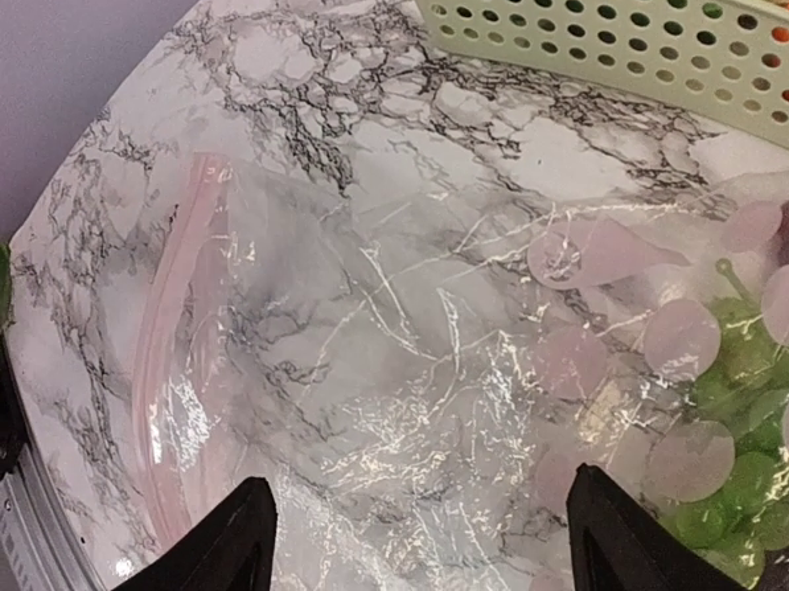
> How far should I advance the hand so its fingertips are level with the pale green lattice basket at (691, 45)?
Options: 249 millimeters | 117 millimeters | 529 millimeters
117 millimeters
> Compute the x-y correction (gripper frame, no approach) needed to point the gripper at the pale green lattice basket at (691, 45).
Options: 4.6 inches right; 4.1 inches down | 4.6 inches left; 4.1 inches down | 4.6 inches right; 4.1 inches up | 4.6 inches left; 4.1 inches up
4.6 inches right; 4.1 inches up
